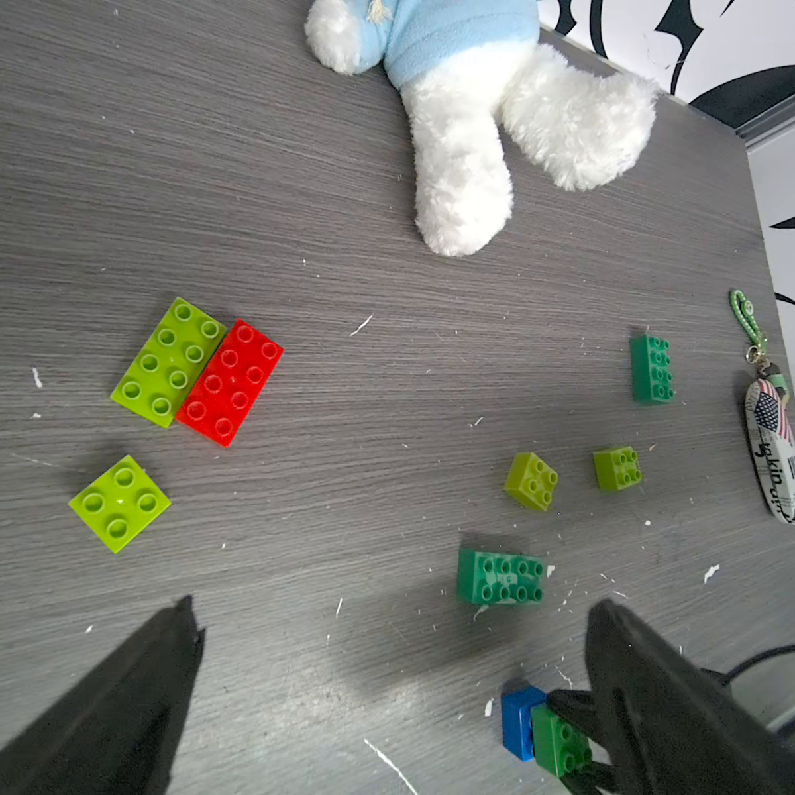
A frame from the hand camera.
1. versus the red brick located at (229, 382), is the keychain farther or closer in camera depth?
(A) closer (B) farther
B
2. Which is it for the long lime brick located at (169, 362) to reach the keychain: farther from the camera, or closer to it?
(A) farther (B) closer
A
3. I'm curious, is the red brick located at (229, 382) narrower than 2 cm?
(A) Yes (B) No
B
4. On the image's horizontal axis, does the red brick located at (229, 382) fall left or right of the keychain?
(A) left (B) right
A
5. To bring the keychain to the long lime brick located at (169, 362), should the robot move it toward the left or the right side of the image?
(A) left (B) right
A
